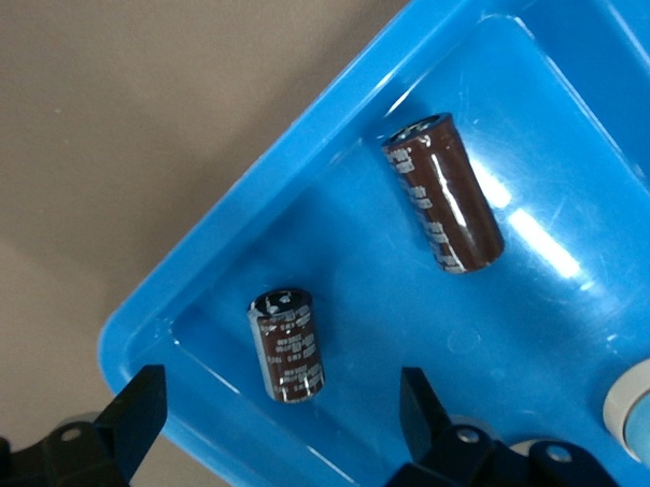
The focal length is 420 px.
1. tool tip to the short capacitor at (285,345), distance please
A) 8 centimetres
B) 2 centimetres
C) 4 centimetres
D) 5 centimetres
B)
2. What's the sideways correction so the jaws line up with the longer capacitor at (442,192)?
A) 6 centimetres left
B) 6 centimetres right
B)
3. Compute the depth of the longer capacitor at (442,192) in camera coordinates.
A) 16 centimetres
B) 10 centimetres
C) 41 centimetres
D) 26 centimetres
A)
